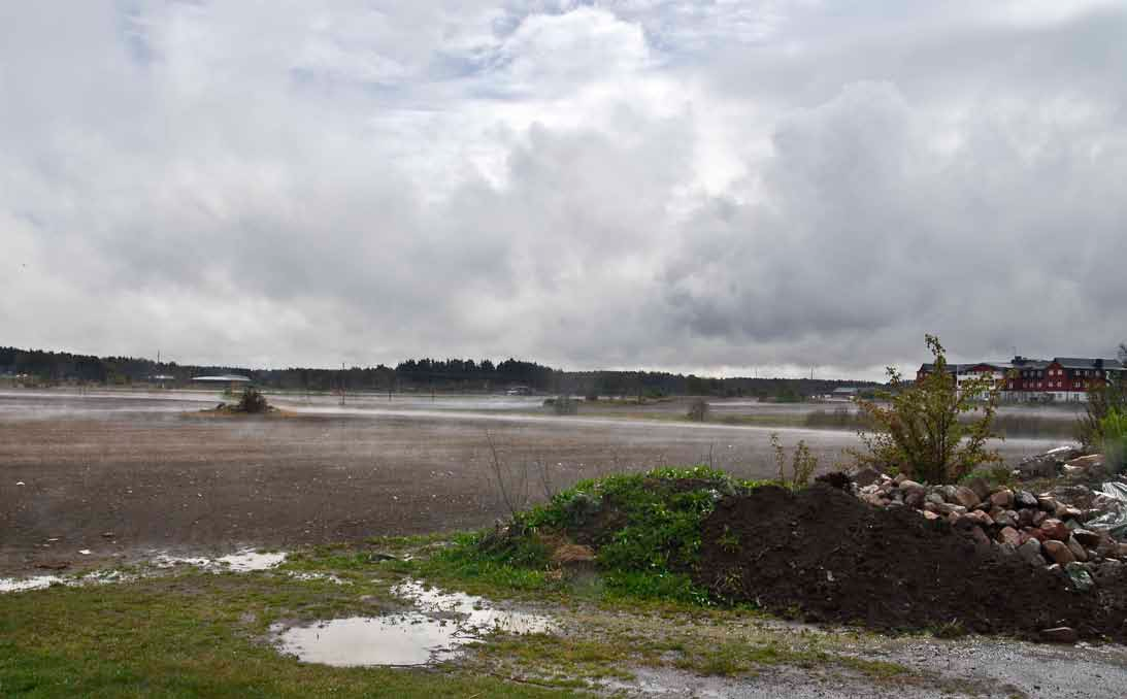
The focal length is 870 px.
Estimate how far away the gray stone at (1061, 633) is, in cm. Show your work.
Endpoints: (1040, 634), (1078, 634)
True size ≈ 38.8 cm
Size in pixels = 1078 - 1040 = 38 px
Distance from the camera = focal length · true size / size in pixels = 870 · 38.8 / 38 = 888.3 cm
